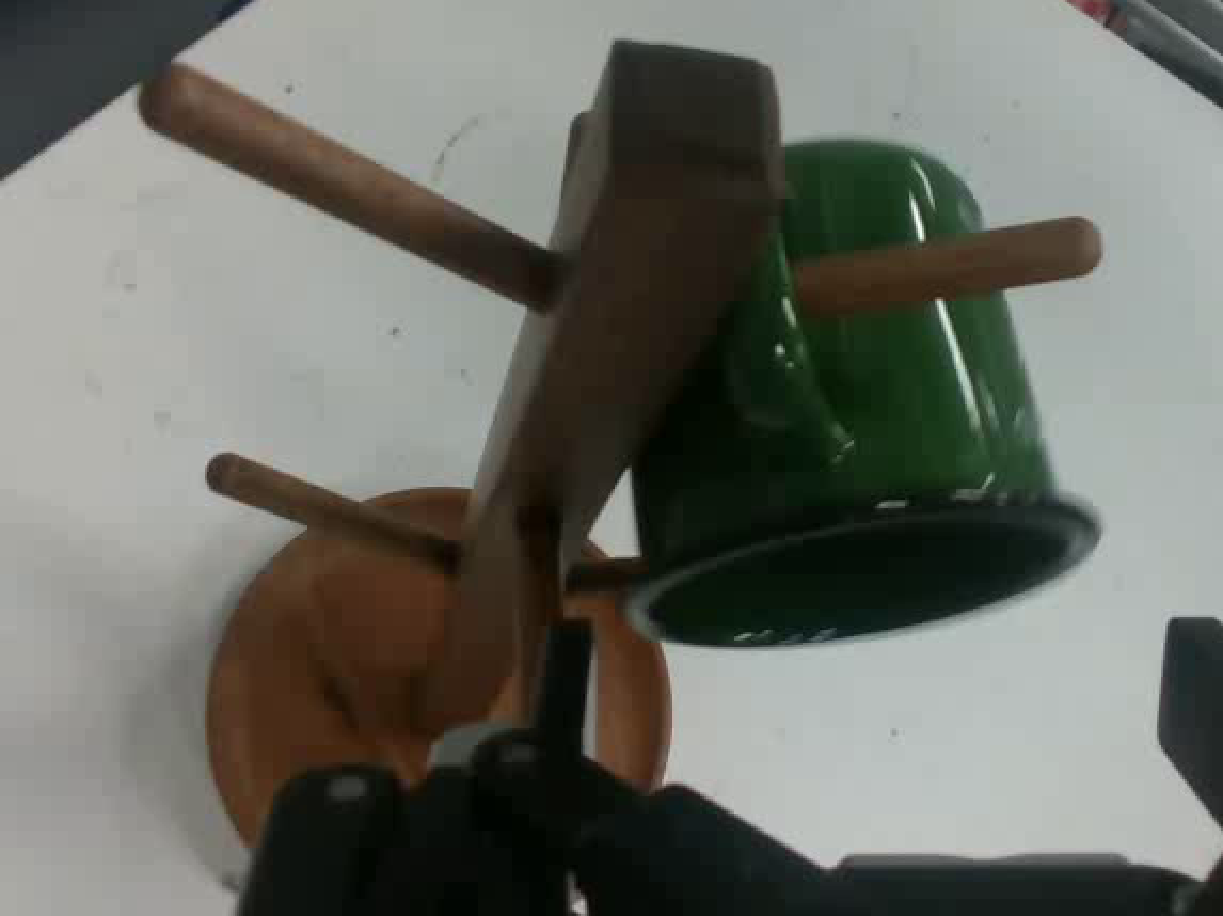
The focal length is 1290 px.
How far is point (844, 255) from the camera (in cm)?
20.0
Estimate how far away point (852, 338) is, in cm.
20.9
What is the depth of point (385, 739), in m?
0.417
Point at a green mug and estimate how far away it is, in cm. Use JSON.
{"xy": [842, 479], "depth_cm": 20.3}
